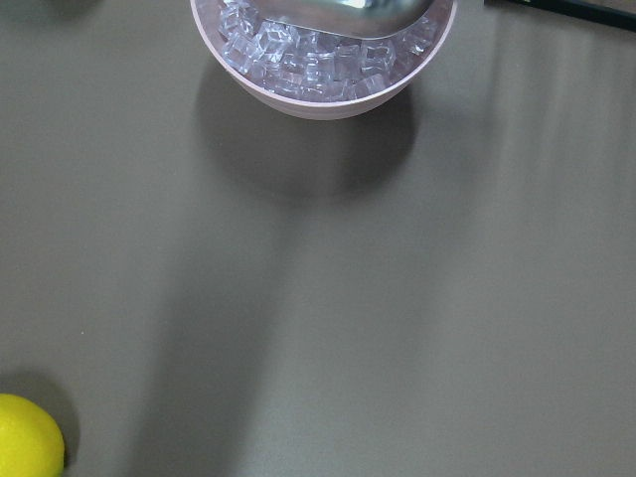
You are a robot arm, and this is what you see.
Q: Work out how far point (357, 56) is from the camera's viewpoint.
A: Estimated at 367 mm.
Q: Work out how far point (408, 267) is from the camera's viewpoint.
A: Estimated at 403 mm.
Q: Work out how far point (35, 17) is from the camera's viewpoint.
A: Estimated at 441 mm.
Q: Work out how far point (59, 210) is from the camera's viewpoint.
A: Estimated at 411 mm.
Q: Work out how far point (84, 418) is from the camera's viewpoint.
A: Estimated at 384 mm.
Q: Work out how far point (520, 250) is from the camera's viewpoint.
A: Estimated at 405 mm.
